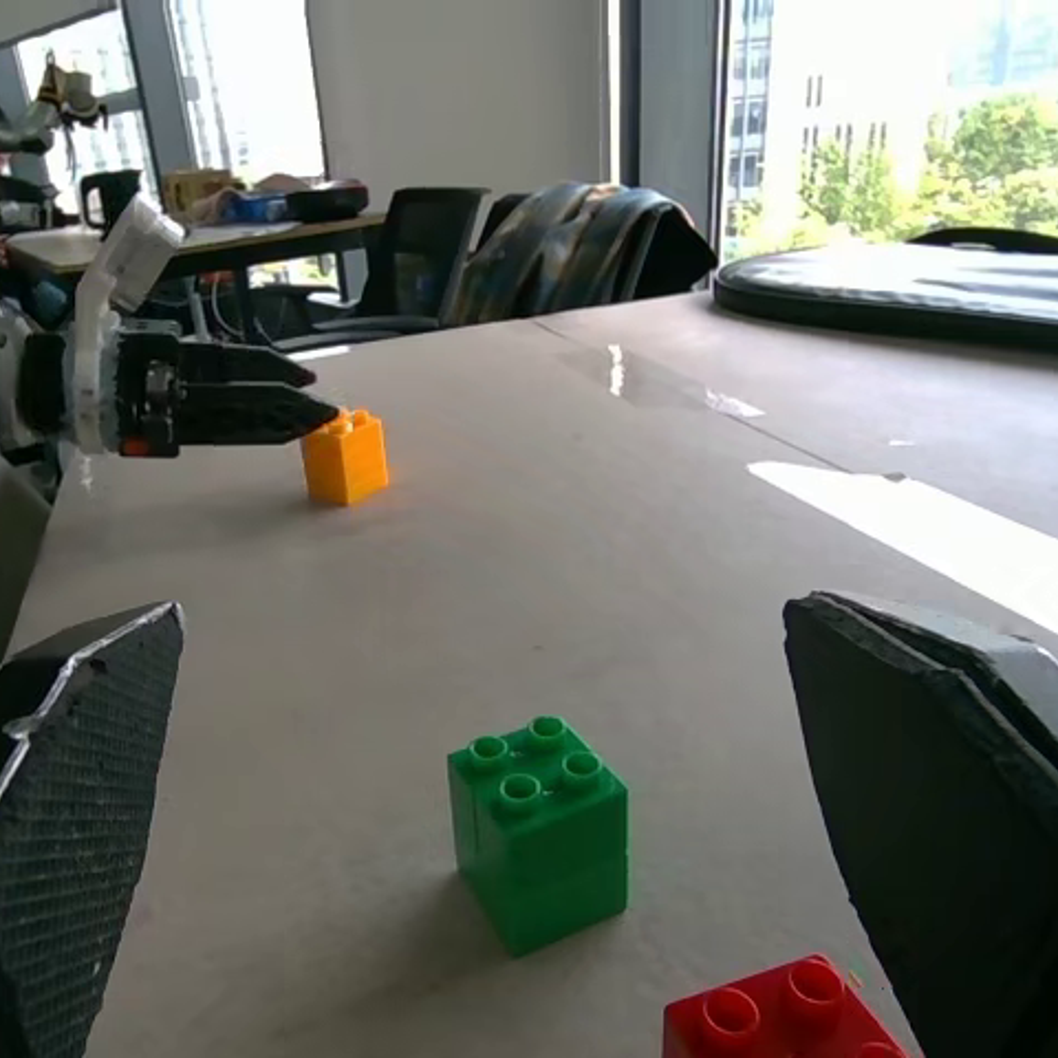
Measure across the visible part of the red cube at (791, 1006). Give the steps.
Physical size: about 3.2 cm
Edge pixels: (668, 1006), (867, 1006)
Size in the image = 867 - 668 = 199 px
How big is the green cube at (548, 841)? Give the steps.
Physical size: about 4.8 cm
Edge pixels: (501, 734), (586, 926)
Size in the image = sqrt((586 - 501)^2 + (926 - 734)^2) = 210 px
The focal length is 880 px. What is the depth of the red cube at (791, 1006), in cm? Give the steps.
Depth = focal length * physical size / size in the image = 880 * 3.2 / 199 = 14.2 cm
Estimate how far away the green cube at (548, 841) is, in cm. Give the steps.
Depth = focal length * physical size / size in the image = 880 * 4.8 / 210 = 20.1 cm
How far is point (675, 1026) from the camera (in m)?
0.140
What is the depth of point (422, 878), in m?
0.222
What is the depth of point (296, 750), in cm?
27.3
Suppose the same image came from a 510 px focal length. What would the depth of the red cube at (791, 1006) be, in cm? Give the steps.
Depth = focal length * physical size / size in the image = 510 * 3.2 / 199 = 8.2 cm
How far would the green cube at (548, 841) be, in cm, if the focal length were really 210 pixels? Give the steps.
Depth = focal length * physical size / size in the image = 210 * 4.8 / 210 = 4.8 cm
